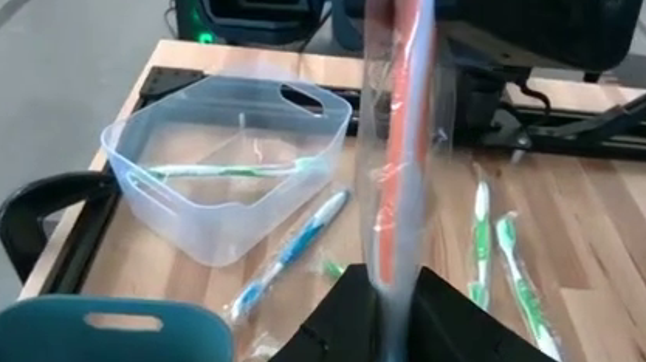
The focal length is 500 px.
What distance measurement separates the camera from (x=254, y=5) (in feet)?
0.577

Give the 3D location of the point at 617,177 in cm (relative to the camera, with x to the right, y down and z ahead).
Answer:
(34.6, -0.5, 57.3)

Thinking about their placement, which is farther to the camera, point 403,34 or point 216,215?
point 216,215

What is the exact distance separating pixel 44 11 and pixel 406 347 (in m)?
2.967

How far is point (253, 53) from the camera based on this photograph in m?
0.696

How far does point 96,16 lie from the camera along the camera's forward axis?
2.581 meters

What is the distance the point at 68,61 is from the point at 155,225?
2124 mm

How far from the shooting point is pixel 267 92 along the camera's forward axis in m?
0.561

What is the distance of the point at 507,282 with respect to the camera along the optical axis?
43.8cm

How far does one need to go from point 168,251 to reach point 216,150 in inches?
5.40

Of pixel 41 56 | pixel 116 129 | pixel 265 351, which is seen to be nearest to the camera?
pixel 265 351

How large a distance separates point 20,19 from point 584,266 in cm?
277.2

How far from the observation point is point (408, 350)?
90 mm

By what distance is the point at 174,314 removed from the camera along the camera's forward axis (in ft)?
1.005

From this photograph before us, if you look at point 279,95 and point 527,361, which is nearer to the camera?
point 527,361

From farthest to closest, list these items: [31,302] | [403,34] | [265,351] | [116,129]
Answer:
[116,129] > [265,351] > [31,302] > [403,34]

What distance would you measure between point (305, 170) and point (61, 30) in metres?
2.414

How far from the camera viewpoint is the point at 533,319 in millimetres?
406

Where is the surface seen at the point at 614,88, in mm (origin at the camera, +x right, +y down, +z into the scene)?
(427, -135, 721)

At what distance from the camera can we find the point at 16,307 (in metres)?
0.293

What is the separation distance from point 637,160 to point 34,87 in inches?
85.23

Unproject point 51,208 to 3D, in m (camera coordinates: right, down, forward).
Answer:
(-0.225, 0.023, 0.425)
